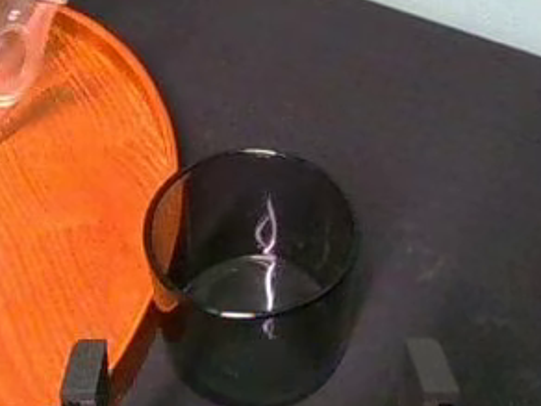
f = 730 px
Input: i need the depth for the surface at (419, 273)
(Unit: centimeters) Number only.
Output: 28.2
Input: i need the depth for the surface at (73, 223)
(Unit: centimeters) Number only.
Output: 29.4
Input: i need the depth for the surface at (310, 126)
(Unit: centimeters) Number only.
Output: 33.7
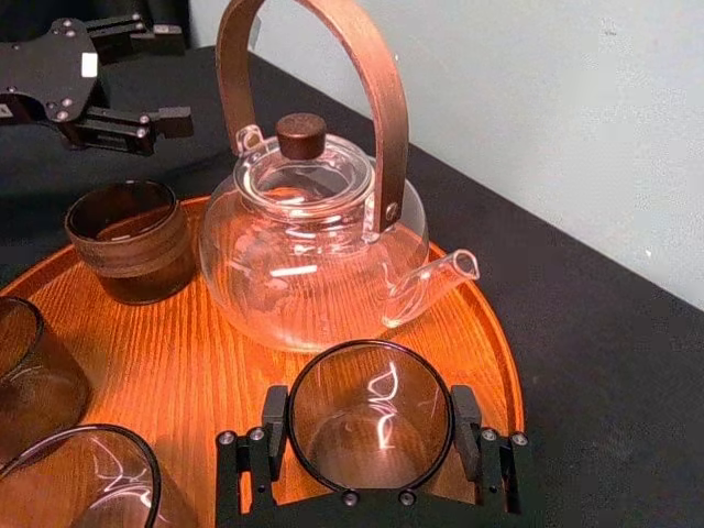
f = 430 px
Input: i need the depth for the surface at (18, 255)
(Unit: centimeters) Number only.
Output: 34.1
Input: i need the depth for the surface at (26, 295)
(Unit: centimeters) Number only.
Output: 30.0
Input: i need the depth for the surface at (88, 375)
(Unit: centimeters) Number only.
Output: 25.6
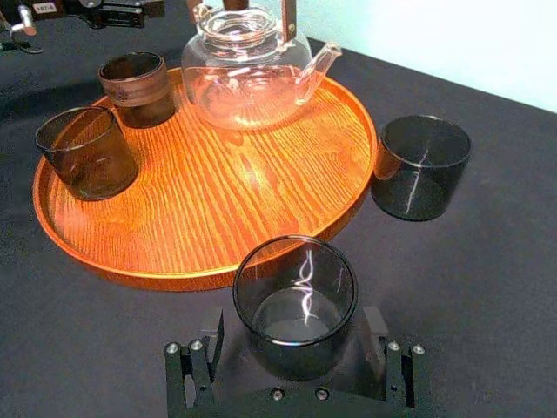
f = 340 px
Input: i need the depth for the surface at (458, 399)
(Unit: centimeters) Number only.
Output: 18.8
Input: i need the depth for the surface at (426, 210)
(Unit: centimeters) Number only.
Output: 26.4
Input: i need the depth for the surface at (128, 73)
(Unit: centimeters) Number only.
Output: 39.5
